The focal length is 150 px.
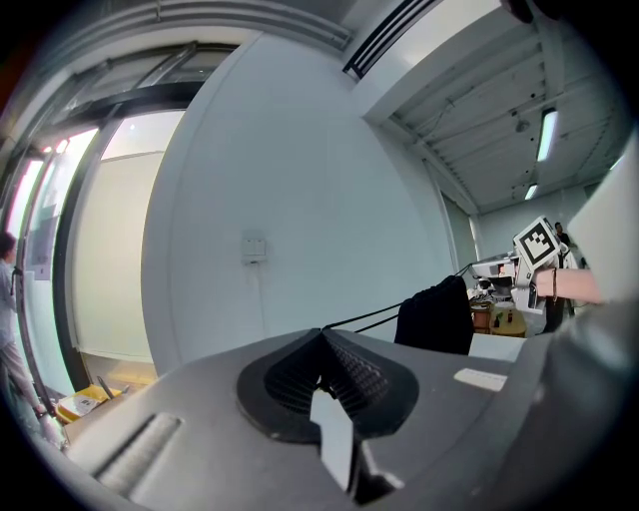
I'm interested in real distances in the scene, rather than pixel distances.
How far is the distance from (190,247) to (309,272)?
16.90 inches

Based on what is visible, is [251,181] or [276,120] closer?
[251,181]

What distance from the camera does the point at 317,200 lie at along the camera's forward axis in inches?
25.58

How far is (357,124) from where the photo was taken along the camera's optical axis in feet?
3.129

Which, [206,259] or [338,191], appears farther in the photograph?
[338,191]

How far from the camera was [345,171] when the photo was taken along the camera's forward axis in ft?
2.527

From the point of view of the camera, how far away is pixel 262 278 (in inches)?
19.52

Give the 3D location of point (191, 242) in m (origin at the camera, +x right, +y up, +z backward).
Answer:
(-0.417, 0.041, -0.406)

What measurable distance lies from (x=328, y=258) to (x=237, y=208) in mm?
409

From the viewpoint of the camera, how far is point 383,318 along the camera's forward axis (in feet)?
2.355

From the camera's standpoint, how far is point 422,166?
4.763 ft

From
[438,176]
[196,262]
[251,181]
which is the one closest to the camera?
[196,262]

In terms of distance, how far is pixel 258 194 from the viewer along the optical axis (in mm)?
535

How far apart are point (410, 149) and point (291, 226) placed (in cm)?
175.8

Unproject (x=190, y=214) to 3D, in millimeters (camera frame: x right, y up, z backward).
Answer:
(-439, 138, -413)

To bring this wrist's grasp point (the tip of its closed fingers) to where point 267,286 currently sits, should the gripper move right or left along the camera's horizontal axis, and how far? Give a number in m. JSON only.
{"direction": "left", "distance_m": 0.186}

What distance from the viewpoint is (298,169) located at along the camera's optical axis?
0.632 m

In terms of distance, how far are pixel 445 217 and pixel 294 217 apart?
181.8 cm

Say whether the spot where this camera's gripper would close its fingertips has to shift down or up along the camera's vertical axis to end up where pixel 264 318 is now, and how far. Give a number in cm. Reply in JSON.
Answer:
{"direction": "down", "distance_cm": 16.7}

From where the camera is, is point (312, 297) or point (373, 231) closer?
point (312, 297)

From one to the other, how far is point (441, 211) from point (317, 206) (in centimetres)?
168.8

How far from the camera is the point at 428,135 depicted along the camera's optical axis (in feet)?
4.345

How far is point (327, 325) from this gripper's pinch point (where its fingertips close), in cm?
51.7

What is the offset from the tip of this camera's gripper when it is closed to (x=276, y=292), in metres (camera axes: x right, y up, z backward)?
(-0.158, -0.082, -0.399)

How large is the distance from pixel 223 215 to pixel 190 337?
1.396 ft

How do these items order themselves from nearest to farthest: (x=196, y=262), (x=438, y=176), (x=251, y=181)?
1. (x=196, y=262)
2. (x=251, y=181)
3. (x=438, y=176)

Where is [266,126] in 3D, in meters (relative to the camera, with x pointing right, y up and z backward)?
(-0.263, 0.642, -0.594)
